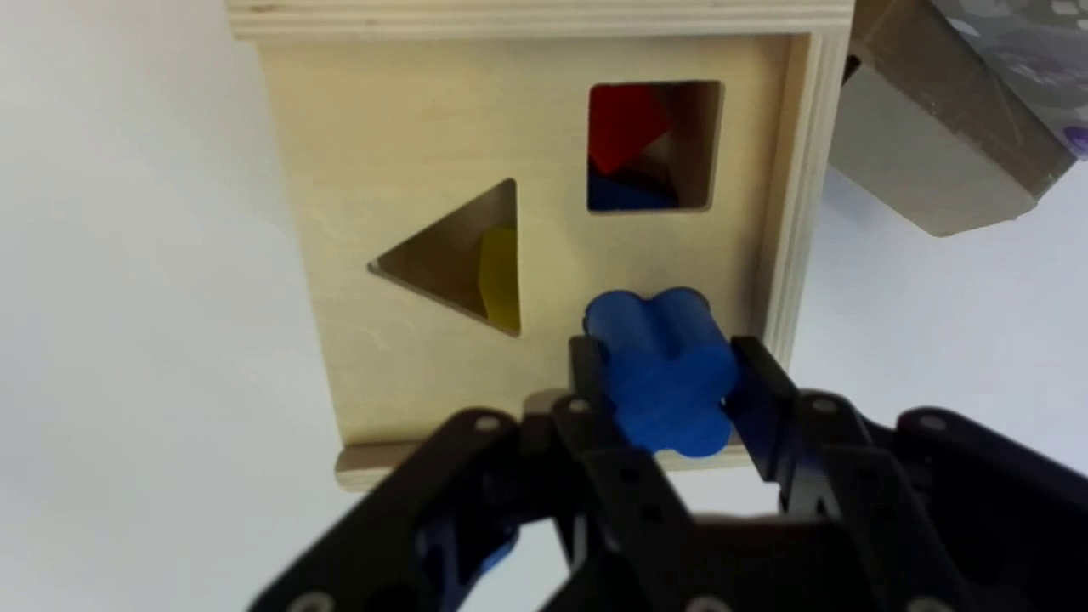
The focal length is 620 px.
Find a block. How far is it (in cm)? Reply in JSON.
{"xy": [662, 373], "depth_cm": 15.4}
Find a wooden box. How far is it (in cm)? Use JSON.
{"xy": [407, 110], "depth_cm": 15.1}
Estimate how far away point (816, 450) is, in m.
0.108
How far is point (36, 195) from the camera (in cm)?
27.9
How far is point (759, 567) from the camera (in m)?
0.087
